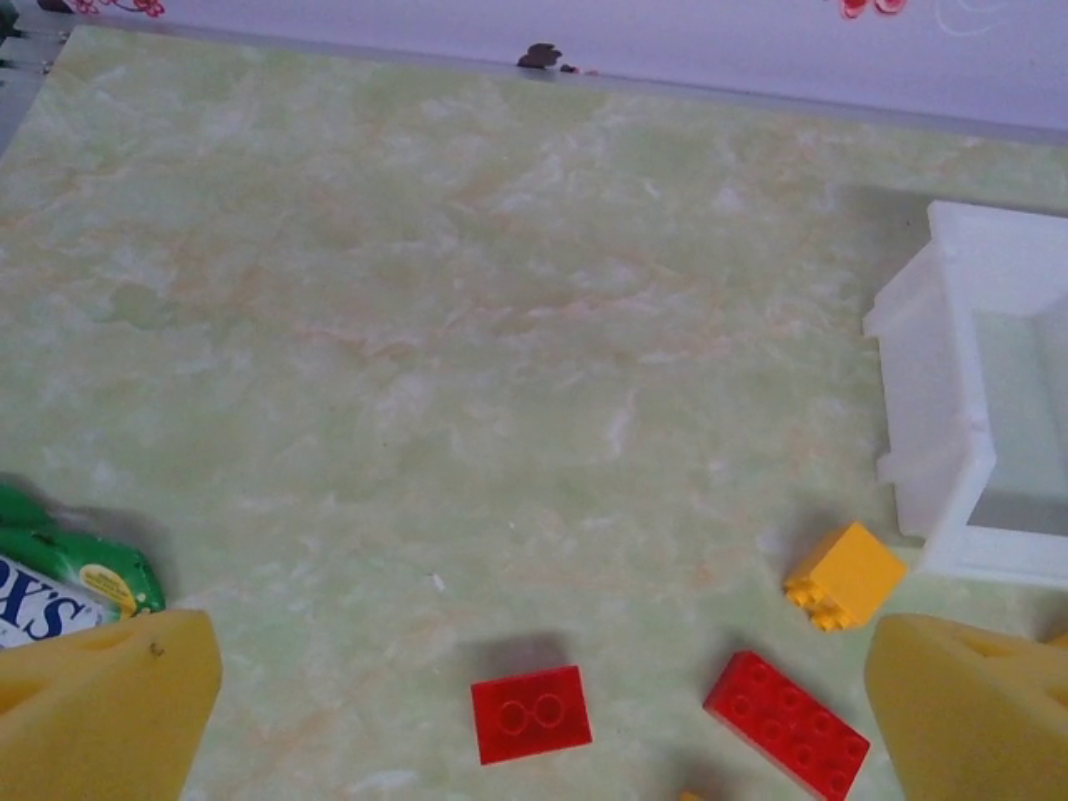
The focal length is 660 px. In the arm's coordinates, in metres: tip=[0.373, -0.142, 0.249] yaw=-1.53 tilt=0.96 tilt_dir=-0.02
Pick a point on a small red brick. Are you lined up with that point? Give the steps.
Small red brick: at (531, 713)
Going straight down, the gripper lands at: (499, 674)
Gap right in the picture ≈ 0.013 m
Gap up in the picture ≈ -0.016 m
Picture right, in the arm's axes = (cos(yaw), sin(yaw)) = (cos(-1.53), sin(-1.53)) = (0.041, -0.999)
Picture up, in the arm's axes = (-sin(yaw), cos(yaw)) = (0.999, 0.041)
Move = gap right * picture right + gap up * picture up = 0.013 * (0.041, -0.999) + (-0.016) * (0.999, 0.041) = (-0.015, -0.014) m
Target = tip + move = (0.373, -0.142) + (-0.015, -0.014) = (0.358, -0.156) m
Distance to move = sqrt((-0.015)^2 + (-0.014)^2) = 0.021 m
Lined up (within 0.02 m)? 0.021 >= 0.02, so no
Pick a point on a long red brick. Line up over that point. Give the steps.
Long red brick: at (785, 723)
Going straight down, the gripper lands at: (499, 674)
Gap right in the picture ≈ 0.125 m
Gap up in the picture ≈ -0.018 m
Picture right, in the arm's axes = (cos(yaw), sin(yaw)) = (cos(-1.53), sin(-1.53)) = (0.041, -0.999)
Picture up, in the arm's axes = (-sin(yaw), cos(yaw)) = (0.999, 0.041)
Move = gap right * picture right + gap up * picture up = 0.125 * (0.041, -0.999) + (-0.018) * (0.999, 0.041) = (-0.013, -0.126) m
Target = tip + move = (0.373, -0.142) + (-0.013, -0.126) = (0.360, -0.268) m
Distance to move = sqrt((-0.013)^2 + (-0.126)^2) = 0.127 m
Lined up already (within 0.02 m)? 0.127 >= 0.02, so no
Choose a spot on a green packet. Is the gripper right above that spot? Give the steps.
Green packet: at (67, 576)
Going straight down, the gripper lands at: (499, 674)
Gap right in the picture ≈ -0.200 m
Gap up in the picture ≈ 0.037 m
Picture right, in the arm's axes = (cos(yaw), sin(yaw)) = (cos(-1.53), sin(-1.53)) = (0.041, -0.999)
Picture up, in the arm's axes = (-sin(yaw), cos(yaw)) = (0.999, 0.041)
Move = gap right * picture right + gap up * picture up = -0.200 * (0.041, -0.999) + 0.037 * (0.999, 0.041) = (0.029, 0.201) m
Target = tip + move = (0.373, -0.142) + (0.029, 0.201) = (0.402, 0.059) m
Distance to move = sqrt(0.029^2 + 0.201^2) = 0.203 m
Lined up (within 0.02 m)? 0.203 >= 0.02, so no
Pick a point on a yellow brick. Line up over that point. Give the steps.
Yellow brick: at (846, 576)
Going straight down, the gripper lands at: (499, 674)
Gap right in the picture ≈ 0.158 m
Gap up in the picture ≈ 0.044 m
Picture right, in the arm's axes = (cos(yaw), sin(yaw)) = (cos(-1.53), sin(-1.53)) = (0.041, -0.999)
Picture up, in the arm's axes = (-sin(yaw), cos(yaw)) = (0.999, 0.041)
Move = gap right * picture right + gap up * picture up = 0.158 * (0.041, -0.999) + 0.044 * (0.999, 0.041) = (0.050, -0.156) m
Target = tip + move = (0.373, -0.142) + (0.050, -0.156) = (0.423, -0.298) m
Distance to move = sqrt(0.050^2 + (-0.156)^2) = 0.164 m
Lined up already (within 0.02 m)? 0.164 >= 0.02, so no
